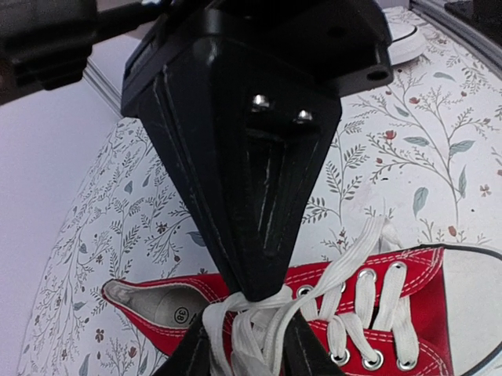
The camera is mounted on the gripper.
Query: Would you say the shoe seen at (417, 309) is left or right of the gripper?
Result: right
